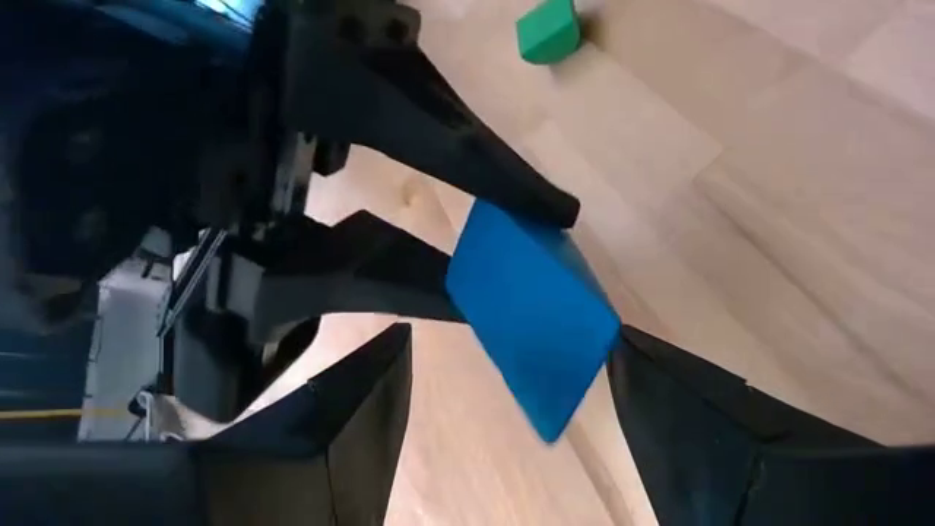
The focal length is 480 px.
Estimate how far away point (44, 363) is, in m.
4.313
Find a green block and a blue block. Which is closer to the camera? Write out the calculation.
Green block: at (547, 28), depth ≈ 27.6 cm
Blue block: at (523, 290), depth ≈ 11.0 cm
Compare the depths: 11.0 < 27.6
Answer: blue block
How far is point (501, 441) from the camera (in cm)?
25.3
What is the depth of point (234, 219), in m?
0.134
